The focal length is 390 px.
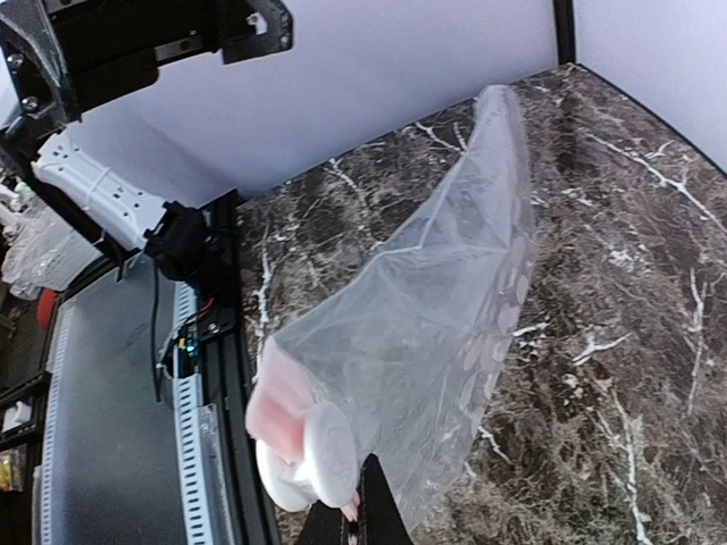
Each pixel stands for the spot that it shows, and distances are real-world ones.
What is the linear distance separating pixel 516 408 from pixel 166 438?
43.0 centimetres

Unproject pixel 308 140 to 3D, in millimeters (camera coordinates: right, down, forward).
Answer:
(-80, -237, 664)

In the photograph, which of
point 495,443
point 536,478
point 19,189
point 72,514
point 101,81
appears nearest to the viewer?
point 101,81

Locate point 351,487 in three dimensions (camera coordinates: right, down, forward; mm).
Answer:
(0, 45, 74)

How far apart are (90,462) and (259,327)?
14.62 inches

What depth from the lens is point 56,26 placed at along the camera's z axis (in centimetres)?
12.0

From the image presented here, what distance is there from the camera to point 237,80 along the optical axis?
55.0 cm

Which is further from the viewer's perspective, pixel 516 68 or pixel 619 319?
pixel 516 68

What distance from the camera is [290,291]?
51.4cm

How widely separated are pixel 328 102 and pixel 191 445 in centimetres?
56.5

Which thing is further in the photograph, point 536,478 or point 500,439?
point 500,439

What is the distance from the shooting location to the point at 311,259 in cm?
53.4

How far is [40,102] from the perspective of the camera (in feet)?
0.39

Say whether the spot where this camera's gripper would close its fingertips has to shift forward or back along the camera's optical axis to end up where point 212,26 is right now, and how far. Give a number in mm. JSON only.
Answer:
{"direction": "forward", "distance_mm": 83}

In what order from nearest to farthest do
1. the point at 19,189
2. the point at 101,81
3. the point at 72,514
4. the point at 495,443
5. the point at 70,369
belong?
the point at 101,81 → the point at 495,443 → the point at 72,514 → the point at 70,369 → the point at 19,189

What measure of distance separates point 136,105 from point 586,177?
26.93 inches

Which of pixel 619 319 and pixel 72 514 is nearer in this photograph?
pixel 619 319

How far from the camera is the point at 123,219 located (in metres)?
0.42

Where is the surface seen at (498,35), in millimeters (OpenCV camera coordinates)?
(264, -433, 585)

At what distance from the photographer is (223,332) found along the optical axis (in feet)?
1.66

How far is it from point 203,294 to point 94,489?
360 millimetres

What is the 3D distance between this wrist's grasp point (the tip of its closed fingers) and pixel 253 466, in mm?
356

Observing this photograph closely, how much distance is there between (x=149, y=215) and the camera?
1.451 feet

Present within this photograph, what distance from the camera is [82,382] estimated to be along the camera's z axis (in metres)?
0.57

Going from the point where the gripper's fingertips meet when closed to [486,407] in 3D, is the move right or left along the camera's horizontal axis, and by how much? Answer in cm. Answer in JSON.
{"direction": "right", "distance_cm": 12.8}

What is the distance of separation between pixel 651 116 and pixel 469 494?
1.983 ft

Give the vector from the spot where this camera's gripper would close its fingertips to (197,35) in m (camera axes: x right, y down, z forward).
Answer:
(-0.085, -0.181, 0.080)
